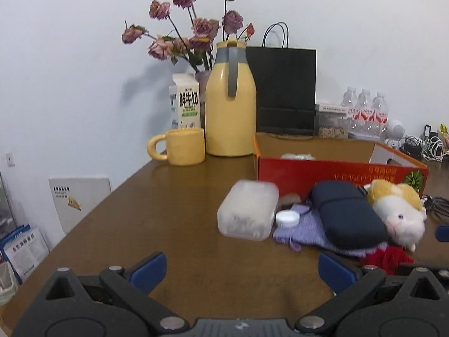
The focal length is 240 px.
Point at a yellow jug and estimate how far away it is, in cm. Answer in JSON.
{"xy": [231, 92], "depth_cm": 53.4}
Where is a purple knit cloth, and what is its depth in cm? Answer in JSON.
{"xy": [308, 232], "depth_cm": 27.2}
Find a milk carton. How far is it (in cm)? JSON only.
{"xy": [184, 91], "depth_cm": 62.9}
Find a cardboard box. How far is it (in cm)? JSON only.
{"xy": [287, 176], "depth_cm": 34.9}
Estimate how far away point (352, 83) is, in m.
0.749
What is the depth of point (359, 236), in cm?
22.1
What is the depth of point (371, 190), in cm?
29.7
